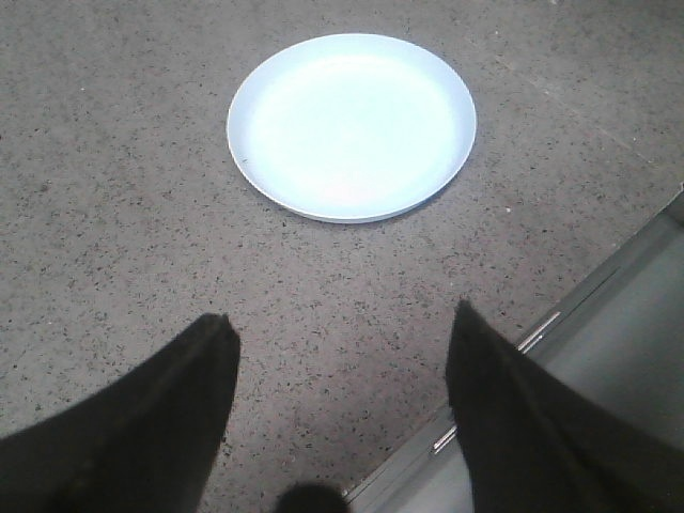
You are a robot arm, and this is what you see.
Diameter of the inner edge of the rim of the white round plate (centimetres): 17.3
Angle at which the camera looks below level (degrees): 60
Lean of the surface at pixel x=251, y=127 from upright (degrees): 65
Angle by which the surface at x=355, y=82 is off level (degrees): 0
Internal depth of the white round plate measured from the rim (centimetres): 1.5
